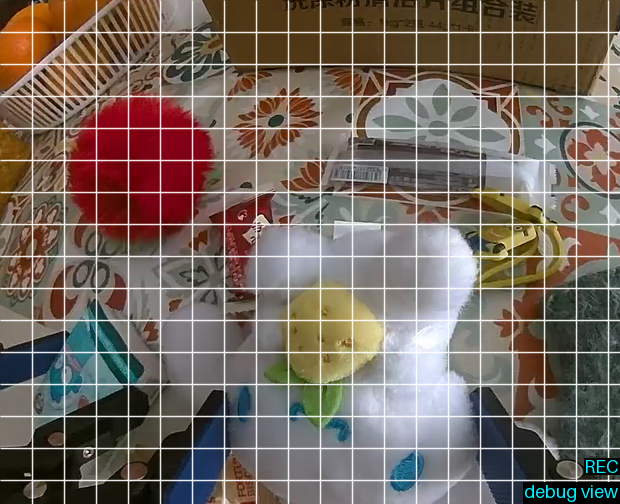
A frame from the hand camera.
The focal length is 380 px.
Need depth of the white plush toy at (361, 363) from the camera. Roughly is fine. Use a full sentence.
Seen from the camera, the white plush toy at (361, 363) lies at a depth of 9 centimeters.
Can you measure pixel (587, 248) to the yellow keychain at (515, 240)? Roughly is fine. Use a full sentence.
The distance from pixel (587, 248) to the yellow keychain at (515, 240) is 5 centimeters.
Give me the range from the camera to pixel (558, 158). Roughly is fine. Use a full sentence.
Pixel (558, 158) has a depth from the camera of 16 centimeters.
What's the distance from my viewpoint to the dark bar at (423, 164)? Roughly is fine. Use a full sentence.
Along the camera's viewing axis, the dark bar at (423, 164) is 16 centimeters out.
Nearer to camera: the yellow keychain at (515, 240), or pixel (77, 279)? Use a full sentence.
In this photo, of the yellow keychain at (515, 240) and pixel (77, 279), the one closer to the camera is the yellow keychain at (515, 240).
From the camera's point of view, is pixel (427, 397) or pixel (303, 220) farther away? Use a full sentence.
Of pixel (303, 220) and pixel (427, 397), the more distant from the viewpoint is pixel (303, 220).
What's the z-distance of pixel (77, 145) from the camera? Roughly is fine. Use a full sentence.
From the lens, pixel (77, 145) is about 15 centimeters away.
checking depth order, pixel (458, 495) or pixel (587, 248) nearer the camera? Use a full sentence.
Of the two, pixel (458, 495) and pixel (587, 248), the one nearest the camera is pixel (458, 495).
